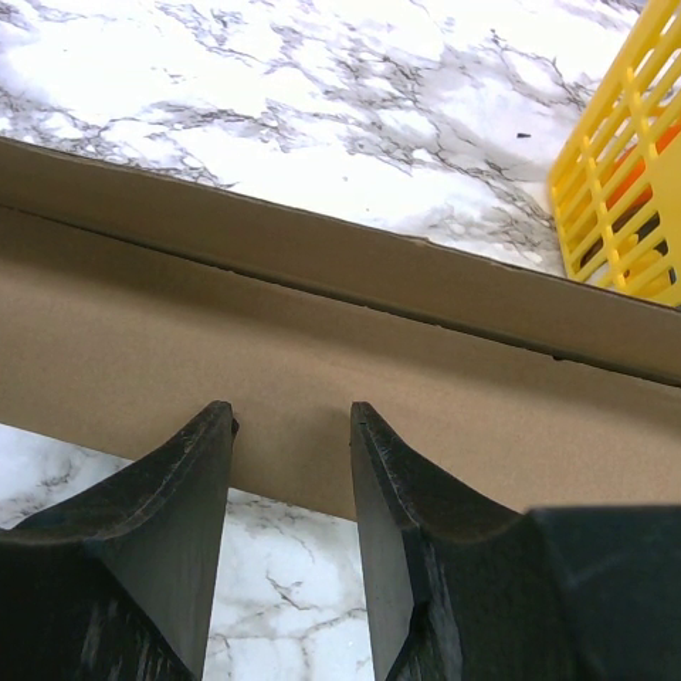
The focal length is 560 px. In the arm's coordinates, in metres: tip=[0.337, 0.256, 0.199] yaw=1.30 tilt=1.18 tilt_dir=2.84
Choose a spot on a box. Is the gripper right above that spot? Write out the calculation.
Box: at (44, 291)
Spot straight below the gripper: (288, 421)
Gap right in the image ≈ -0.070 m
Gap up in the image ≈ 0.037 m
Image right, in the arm's axes = (cos(yaw), sin(yaw)) = (cos(1.30), sin(1.30)) = (0.267, 0.964)
Image up, in the arm's axes = (-sin(yaw), cos(yaw)) = (-0.964, 0.267)
Move = gap right × image right + gap up × image up = -0.070 × (0.267, 0.964) + 0.037 × (-0.964, 0.267) = (-0.054, -0.058) m
Target = tip + move = (0.337, 0.256) + (-0.054, -0.058) = (0.283, 0.198) m
Length of the move = √((-0.054)² + (-0.058)²) = 0.079 m
Lined up (within 0.02 m)? 0.079 ≥ 0.02, so no
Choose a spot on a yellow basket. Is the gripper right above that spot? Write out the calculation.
Yellow basket: at (656, 176)
Spot straight below the gripper: (288, 421)
Gap right in the image ≈ 0.176 m
Gap up in the image ≈ 0.129 m
Image right, in the arm's axes = (cos(yaw), sin(yaw)) = (cos(1.30), sin(1.30)) = (0.267, 0.964)
Image up, in the arm's axes = (-sin(yaw), cos(yaw)) = (-0.964, 0.267)
Move = gap right × image right + gap up × image up = 0.176 × (0.267, 0.964) + 0.129 × (-0.964, 0.267) = (-0.077, 0.204) m
Target = tip + move = (0.337, 0.256) + (-0.077, 0.204) = (0.260, 0.460) m
Length of the move = √((-0.077)² + 0.204²) = 0.218 m
Lined up (within 0.02 m)? 0.218 ≥ 0.02, so no
